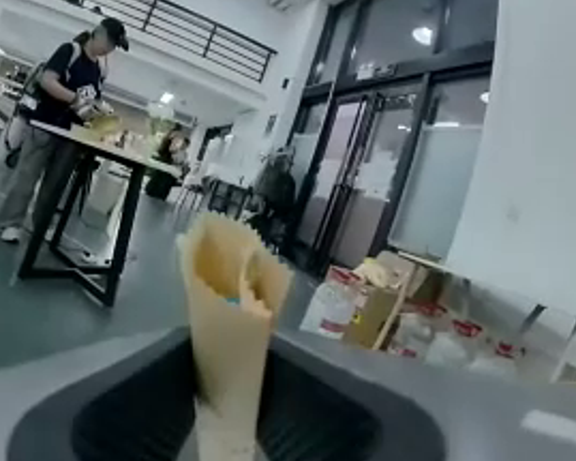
How far from the camera would you say pixel (281, 110) is?
=> ~5.16 meters
Give me the direct distance from pixel (76, 309) to pixel (198, 41).
=> ~5.61 meters
Distance of pixel (84, 247) from camera < 1 meter?
=> No
Work out how much farther pixel (309, 275) lies from the camera than pixel (332, 284) does.
=> ~1.96 meters
Need depth of pixel (401, 269) from the camera.
=> ~2.26 meters
What depth does the camera see pixel (198, 41) at?
=> ~5.21 meters
Tell me the distance from the viewpoint to pixel (76, 309).
=> ~1.25 meters
